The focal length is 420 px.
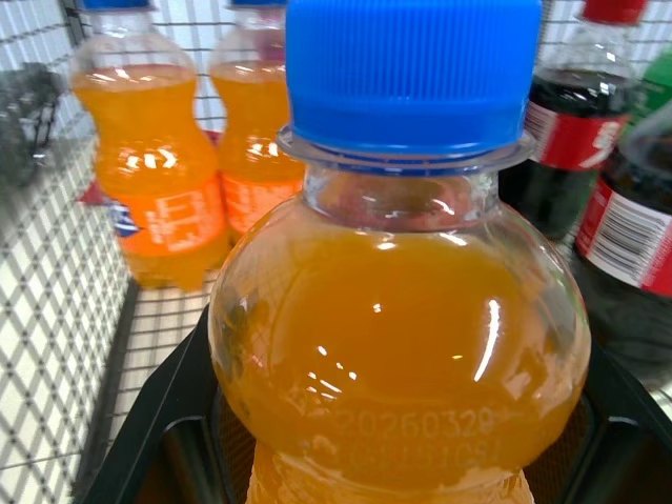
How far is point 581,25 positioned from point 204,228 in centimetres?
23.7

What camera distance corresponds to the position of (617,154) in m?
0.16

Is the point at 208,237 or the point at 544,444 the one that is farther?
the point at 208,237

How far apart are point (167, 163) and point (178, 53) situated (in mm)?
58

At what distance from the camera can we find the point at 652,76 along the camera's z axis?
0.28 m

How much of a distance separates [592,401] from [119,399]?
0.19 metres

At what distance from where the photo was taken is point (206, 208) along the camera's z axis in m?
0.23

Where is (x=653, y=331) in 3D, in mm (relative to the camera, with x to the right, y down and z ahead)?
(132, 33, 171)

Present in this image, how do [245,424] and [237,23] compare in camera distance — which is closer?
[245,424]

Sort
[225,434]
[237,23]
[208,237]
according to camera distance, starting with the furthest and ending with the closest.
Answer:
[208,237] > [237,23] > [225,434]

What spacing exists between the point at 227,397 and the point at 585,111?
25.3 centimetres

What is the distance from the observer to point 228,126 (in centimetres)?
22.5

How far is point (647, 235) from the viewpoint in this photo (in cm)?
15.0

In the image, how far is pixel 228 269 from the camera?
2.86 inches

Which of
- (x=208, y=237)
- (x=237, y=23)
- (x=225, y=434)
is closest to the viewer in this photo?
(x=225, y=434)

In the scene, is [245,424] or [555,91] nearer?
[245,424]

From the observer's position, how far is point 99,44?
0.20m

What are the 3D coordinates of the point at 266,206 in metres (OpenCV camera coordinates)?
(-0.039, -0.025, 0.233)

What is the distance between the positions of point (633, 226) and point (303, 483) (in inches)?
5.98

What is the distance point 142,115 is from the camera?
0.20 metres

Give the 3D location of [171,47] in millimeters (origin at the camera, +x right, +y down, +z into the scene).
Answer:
(-85, -106, 214)

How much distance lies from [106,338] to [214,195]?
0.316 feet

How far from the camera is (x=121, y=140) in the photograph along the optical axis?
207 millimetres
